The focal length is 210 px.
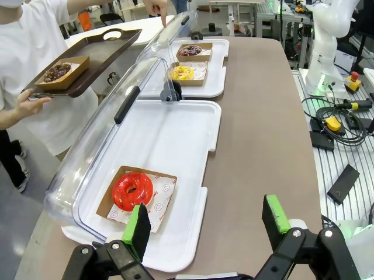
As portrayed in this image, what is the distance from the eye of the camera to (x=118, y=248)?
0.310 ft

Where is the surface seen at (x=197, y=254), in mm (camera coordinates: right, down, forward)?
(21, 209, 358)

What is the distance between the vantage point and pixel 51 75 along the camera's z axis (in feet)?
1.63

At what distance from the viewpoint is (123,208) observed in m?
0.41

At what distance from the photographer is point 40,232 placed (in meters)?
1.31

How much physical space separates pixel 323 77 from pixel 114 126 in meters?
0.90

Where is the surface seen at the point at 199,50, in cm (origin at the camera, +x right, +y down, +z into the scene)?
(5.1, -38.0, 82.2)

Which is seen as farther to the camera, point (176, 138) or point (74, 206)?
point (176, 138)

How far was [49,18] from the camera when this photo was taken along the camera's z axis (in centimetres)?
53.9

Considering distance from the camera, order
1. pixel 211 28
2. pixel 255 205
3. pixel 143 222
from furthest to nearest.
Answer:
pixel 211 28 > pixel 255 205 > pixel 143 222

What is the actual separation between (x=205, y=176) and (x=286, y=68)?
1.867ft

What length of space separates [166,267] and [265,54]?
2.861 feet

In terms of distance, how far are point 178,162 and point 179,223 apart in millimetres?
152

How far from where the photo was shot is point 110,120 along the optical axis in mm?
338

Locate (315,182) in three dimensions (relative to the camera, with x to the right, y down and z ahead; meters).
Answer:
(0.292, 0.090, 0.416)

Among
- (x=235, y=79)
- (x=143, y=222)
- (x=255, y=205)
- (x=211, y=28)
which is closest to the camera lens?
(x=143, y=222)

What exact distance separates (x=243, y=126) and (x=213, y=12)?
191.31 inches

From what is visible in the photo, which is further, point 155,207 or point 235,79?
point 235,79

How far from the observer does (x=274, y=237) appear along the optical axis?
104mm

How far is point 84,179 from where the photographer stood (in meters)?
0.28

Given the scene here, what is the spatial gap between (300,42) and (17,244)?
147.27 inches

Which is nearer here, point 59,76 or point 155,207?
point 155,207

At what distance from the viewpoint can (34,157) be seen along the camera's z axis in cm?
188.9
